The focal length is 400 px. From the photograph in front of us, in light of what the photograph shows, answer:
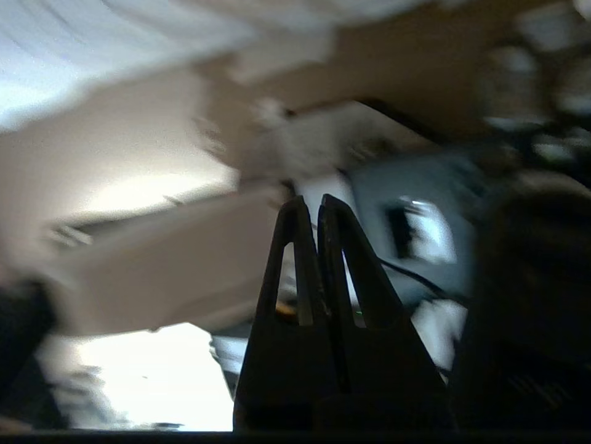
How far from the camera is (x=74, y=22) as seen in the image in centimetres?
44.7

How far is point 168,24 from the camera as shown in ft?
1.392

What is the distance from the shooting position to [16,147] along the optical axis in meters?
1.495

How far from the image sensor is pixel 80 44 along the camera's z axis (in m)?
0.476

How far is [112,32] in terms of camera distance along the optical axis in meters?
0.446

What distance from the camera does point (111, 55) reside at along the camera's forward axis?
0.497 m
